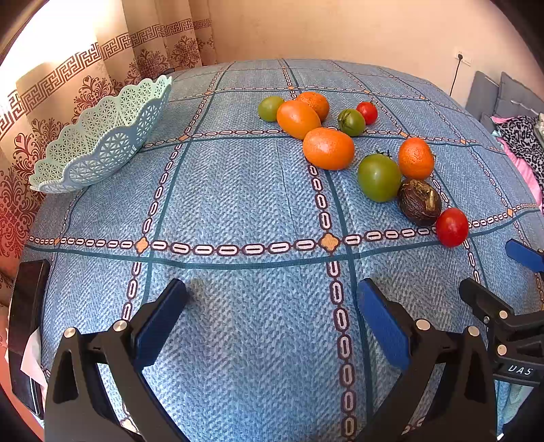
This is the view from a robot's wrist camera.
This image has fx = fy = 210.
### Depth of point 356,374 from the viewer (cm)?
8.3 cm

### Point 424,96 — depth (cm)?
26.3 cm

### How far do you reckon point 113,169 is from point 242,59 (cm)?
110.2 cm

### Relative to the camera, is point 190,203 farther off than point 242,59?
no

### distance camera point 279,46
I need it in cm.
81.3 cm

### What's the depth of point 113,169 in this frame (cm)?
16.1 cm

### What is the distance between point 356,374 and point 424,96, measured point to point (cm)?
44.8 cm

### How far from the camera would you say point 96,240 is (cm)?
13.1 cm

